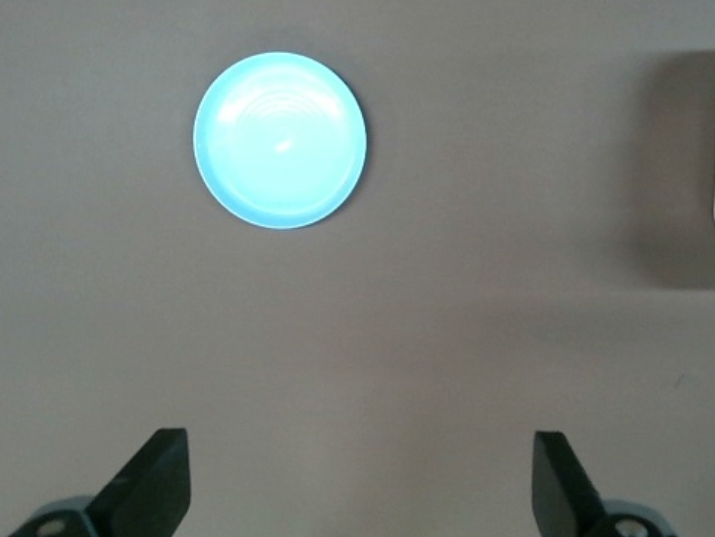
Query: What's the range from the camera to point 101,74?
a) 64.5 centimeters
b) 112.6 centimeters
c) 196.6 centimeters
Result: a)
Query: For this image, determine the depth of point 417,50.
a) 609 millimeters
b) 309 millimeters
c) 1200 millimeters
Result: a)
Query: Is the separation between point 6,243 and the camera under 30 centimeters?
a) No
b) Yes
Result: a)
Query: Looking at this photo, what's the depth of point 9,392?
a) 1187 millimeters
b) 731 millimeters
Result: b)
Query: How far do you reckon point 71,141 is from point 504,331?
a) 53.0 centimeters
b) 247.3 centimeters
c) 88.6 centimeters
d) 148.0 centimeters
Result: a)
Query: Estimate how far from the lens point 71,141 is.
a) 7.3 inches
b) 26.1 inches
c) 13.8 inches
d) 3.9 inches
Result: b)
